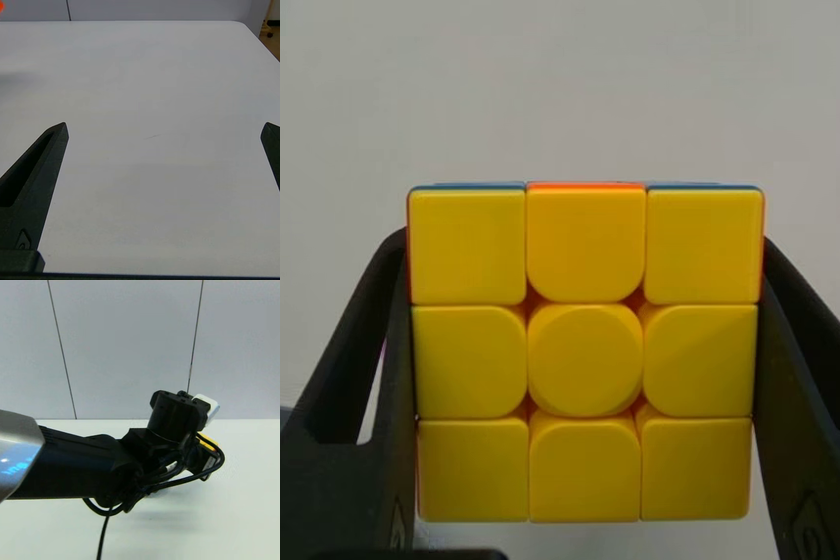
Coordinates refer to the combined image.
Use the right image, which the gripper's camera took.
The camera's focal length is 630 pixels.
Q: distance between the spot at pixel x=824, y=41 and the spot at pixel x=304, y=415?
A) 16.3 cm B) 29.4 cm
B
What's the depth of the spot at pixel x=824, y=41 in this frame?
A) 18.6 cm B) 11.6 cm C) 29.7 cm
C
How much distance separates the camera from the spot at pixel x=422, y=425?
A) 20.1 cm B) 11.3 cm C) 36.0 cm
B
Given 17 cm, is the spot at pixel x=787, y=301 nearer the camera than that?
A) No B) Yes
B
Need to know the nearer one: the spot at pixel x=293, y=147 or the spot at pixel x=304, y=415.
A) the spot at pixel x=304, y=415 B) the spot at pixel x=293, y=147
A
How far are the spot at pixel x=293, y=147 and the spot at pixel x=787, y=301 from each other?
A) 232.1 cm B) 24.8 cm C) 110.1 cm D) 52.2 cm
B
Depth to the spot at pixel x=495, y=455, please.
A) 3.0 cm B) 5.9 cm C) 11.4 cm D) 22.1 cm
C
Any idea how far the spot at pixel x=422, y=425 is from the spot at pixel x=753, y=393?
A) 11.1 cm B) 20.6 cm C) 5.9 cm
C
